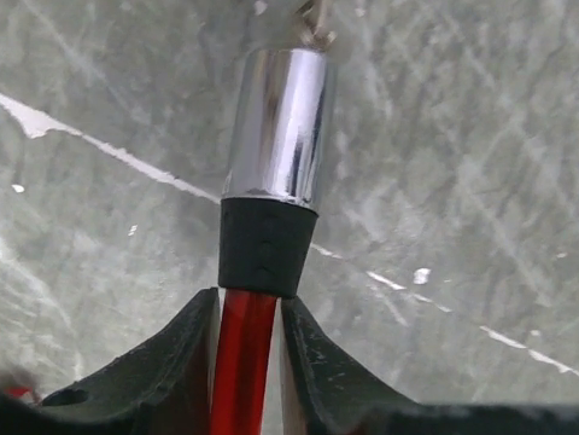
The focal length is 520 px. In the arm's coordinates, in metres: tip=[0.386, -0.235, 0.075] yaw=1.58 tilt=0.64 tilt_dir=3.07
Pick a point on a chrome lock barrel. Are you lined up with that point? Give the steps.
Chrome lock barrel: at (280, 123)
Spot straight below the gripper: (251, 303)
Offset right in the picture ~ 0.006 m
Offset up in the picture ~ 0.051 m
Picture right, in the arm's axes = (cos(yaw), sin(yaw)) = (cos(1.58), sin(1.58)) = (-0.009, 1.000)
Picture up, in the arm's axes = (-sin(yaw), cos(yaw)) = (-1.000, -0.009)
Move = offset right * picture right + offset up * picture up = 0.006 * (-0.009, 1.000) + 0.051 * (-1.000, -0.009) = (-0.051, 0.006) m
Target = tip + move = (0.386, -0.235) + (-0.051, 0.006) = (0.335, -0.229) m
Distance to move = sqrt((-0.051)**2 + 0.006**2) = 0.051 m
Lined up (within 0.02 m)? 0.051 >= 0.02, so no
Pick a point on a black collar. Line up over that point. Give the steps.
Black collar: at (264, 245)
Spot straight below the gripper: (251, 303)
Offset right in the picture ~ 0.003 m
Offset up in the picture ~ 0.023 m
Picture right, in the arm's axes = (cos(yaw), sin(yaw)) = (cos(1.58), sin(1.58)) = (-0.009, 1.000)
Picture up, in the arm's axes = (-sin(yaw), cos(yaw)) = (-1.000, -0.009)
Move = offset right * picture right + offset up * picture up = 0.003 * (-0.009, 1.000) + 0.023 * (-1.000, -0.009) = (-0.023, 0.003) m
Target = tip + move = (0.386, -0.235) + (-0.023, 0.003) = (0.363, -0.232) m
Distance to move = sqrt((-0.023)**2 + 0.003**2) = 0.023 m
Lined up before the move (within 0.02 m)? 0.023 >= 0.02, so no
